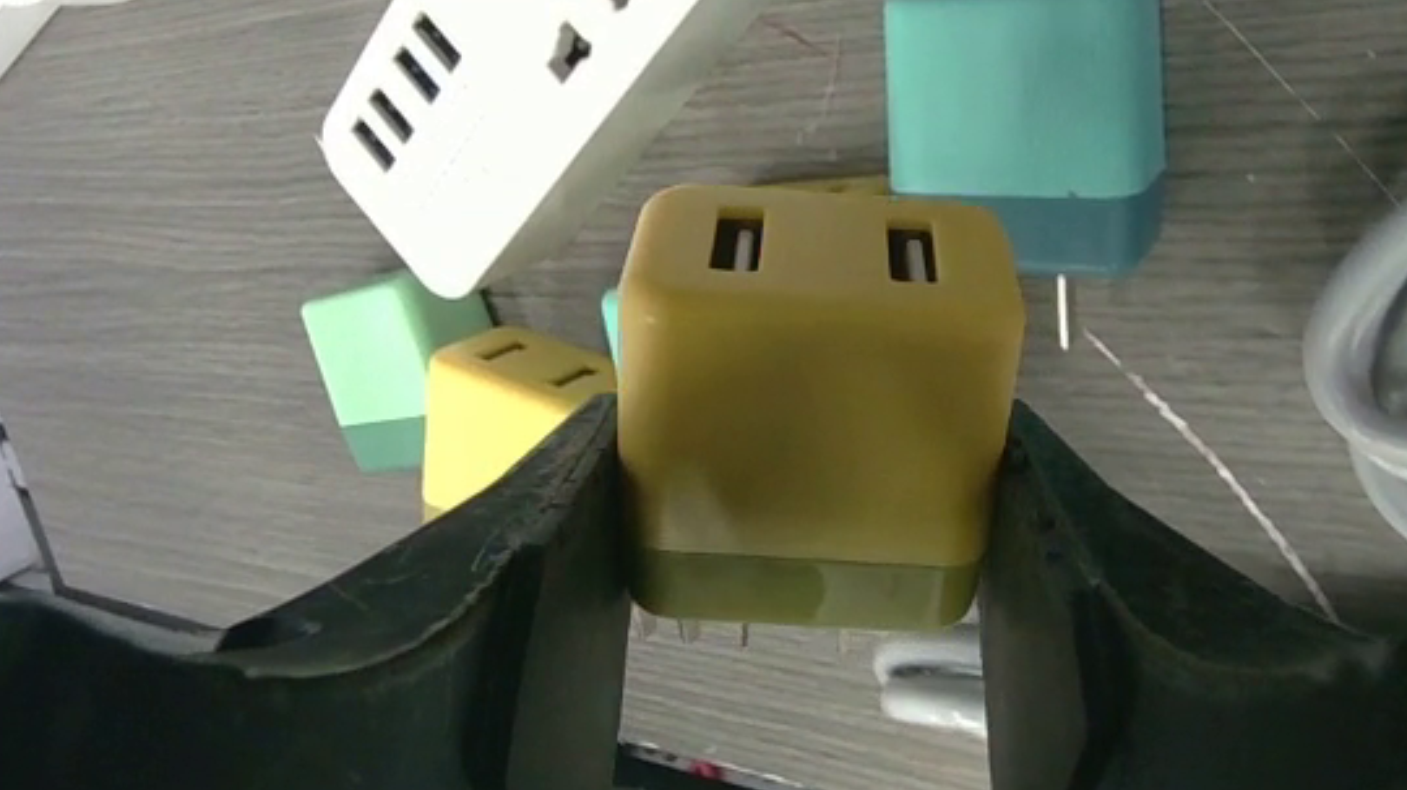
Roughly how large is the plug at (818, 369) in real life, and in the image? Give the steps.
Real size ~ 4.7 cm
Edges: (806, 625), (827, 195)
Size in the image = sqrt((827 - 806)**2 + (625 - 195)**2) = 431 px
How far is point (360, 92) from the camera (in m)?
0.230
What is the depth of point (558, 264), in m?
0.262
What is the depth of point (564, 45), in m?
0.206
